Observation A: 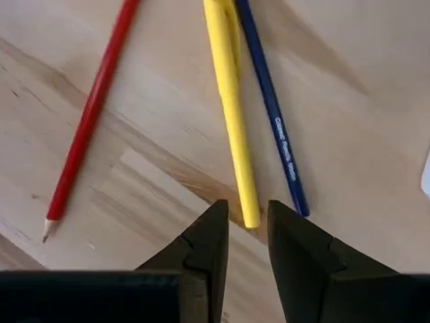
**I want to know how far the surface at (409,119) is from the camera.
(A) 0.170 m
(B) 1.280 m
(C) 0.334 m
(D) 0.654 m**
(A)

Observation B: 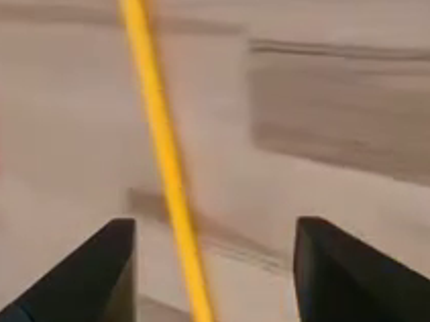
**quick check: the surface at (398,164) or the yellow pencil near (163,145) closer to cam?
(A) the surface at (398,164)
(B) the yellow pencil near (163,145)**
(A)

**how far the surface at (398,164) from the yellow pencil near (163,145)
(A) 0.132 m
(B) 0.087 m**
(B)

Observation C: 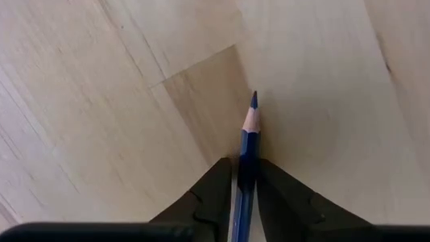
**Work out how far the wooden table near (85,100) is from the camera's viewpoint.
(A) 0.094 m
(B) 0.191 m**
(A)

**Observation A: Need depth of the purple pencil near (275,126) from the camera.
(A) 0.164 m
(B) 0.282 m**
(A)

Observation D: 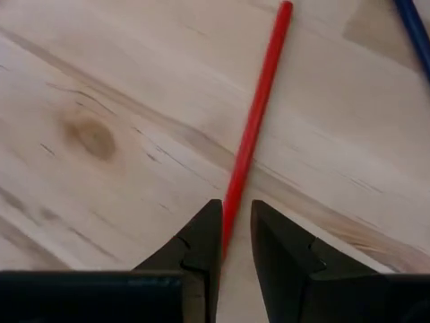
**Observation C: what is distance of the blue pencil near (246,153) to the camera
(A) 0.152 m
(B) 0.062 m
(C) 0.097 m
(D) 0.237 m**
(C)

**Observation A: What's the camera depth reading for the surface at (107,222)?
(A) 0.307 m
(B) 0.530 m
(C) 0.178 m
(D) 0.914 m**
(C)

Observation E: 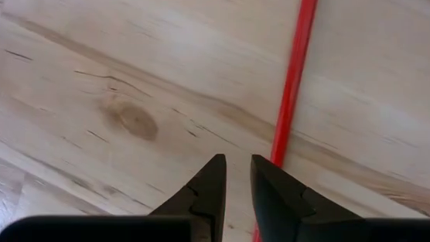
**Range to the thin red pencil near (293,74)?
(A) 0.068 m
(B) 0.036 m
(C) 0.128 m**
(C)

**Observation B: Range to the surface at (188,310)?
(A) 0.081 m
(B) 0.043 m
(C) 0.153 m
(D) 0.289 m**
(D)

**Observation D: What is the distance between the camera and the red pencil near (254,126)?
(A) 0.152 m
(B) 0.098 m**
(A)

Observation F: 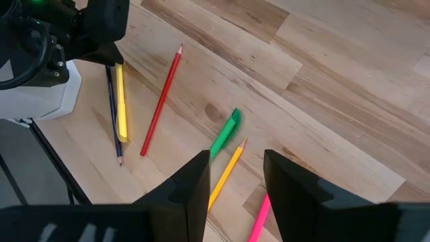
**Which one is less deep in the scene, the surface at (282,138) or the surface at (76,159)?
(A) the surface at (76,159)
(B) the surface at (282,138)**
(B)

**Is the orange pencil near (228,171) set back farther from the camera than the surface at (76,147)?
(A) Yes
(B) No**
(B)

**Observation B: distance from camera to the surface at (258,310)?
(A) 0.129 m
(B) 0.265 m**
(B)

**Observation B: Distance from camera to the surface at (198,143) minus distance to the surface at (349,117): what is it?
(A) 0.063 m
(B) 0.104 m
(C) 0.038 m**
(C)

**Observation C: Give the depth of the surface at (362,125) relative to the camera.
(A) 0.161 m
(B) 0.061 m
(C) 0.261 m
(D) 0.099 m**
(D)

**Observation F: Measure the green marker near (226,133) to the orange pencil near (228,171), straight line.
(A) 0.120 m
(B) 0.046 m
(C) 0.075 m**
(B)

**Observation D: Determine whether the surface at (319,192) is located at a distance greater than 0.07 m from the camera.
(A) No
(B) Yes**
(B)

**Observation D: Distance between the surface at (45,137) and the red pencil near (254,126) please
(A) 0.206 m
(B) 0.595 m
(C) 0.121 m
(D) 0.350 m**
(C)

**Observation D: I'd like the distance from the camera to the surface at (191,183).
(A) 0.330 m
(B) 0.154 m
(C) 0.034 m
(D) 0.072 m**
(B)

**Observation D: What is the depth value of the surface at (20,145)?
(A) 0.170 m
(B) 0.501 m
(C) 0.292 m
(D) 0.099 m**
(A)

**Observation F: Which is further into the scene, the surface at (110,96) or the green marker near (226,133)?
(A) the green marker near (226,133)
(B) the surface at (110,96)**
(B)

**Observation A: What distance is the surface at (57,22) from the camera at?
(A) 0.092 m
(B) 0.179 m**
(B)

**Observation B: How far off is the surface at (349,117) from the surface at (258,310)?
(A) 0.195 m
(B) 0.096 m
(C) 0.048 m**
(B)

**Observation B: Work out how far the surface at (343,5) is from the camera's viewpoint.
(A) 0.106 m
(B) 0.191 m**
(B)

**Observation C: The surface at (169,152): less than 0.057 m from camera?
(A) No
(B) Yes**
(A)

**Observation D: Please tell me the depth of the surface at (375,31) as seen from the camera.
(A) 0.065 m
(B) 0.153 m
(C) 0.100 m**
(B)

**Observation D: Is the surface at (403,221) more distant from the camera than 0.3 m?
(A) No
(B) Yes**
(A)

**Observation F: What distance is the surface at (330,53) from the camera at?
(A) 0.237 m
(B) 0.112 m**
(A)

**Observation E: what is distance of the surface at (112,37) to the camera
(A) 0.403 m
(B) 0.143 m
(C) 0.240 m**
(B)

